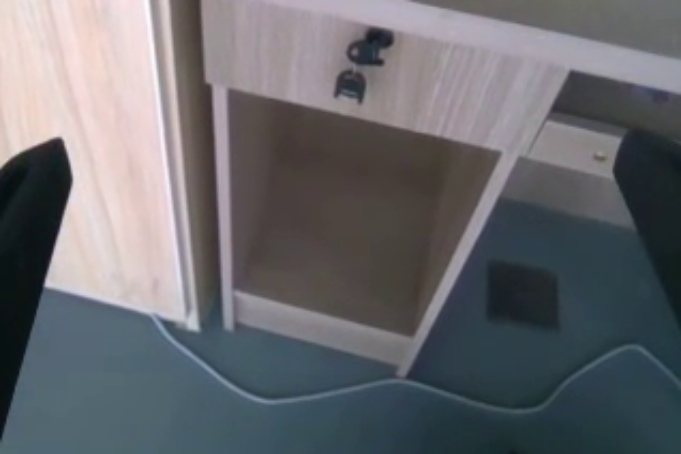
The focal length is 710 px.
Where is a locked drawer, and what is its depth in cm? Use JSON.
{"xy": [425, 86], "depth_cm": 55.4}
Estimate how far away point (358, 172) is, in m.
1.077
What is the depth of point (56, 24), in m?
0.579
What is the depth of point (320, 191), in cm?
105.5
